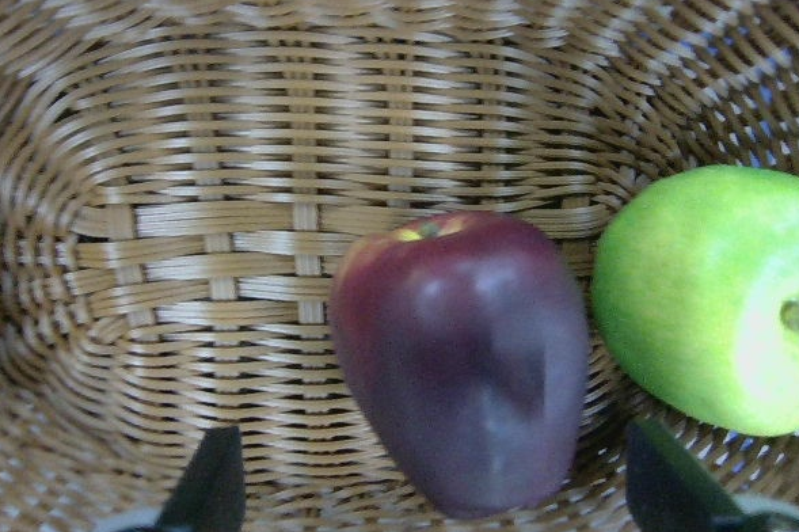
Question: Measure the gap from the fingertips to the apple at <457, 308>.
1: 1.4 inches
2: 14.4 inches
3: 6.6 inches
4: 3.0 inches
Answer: 1

